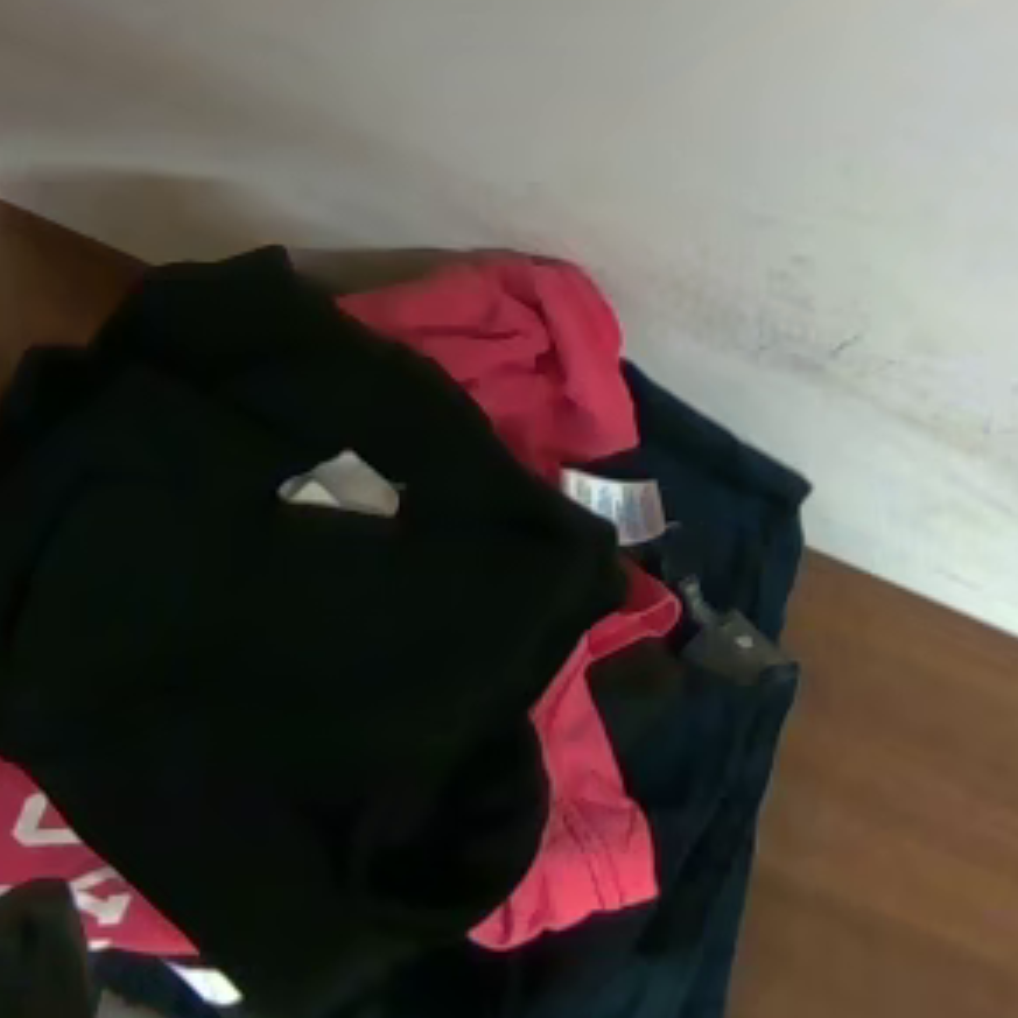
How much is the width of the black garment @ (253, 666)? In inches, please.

8.1 in

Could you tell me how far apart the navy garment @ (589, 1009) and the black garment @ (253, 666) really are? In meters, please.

0.163 m

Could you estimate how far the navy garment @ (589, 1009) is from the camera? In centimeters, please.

37.4 cm

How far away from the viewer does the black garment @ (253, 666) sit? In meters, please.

0.310 m

